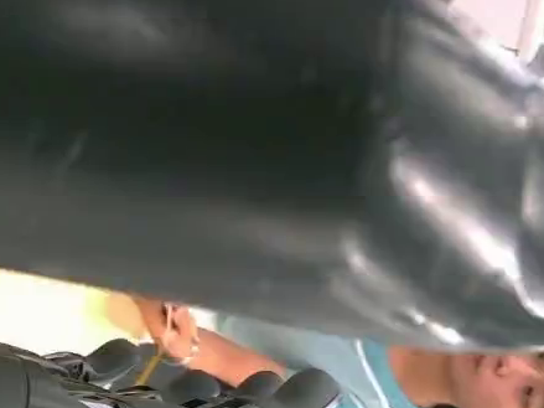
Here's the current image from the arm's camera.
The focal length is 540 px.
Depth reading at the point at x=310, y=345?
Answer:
37.3 in
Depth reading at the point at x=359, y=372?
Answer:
35.3 in
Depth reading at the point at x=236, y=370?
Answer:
33.8 in
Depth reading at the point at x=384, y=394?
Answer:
35.4 in
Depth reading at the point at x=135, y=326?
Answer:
25.5 in
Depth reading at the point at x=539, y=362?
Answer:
31.4 in
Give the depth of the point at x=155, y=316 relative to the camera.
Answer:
24.3 in
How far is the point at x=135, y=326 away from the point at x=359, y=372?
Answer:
16.5 in
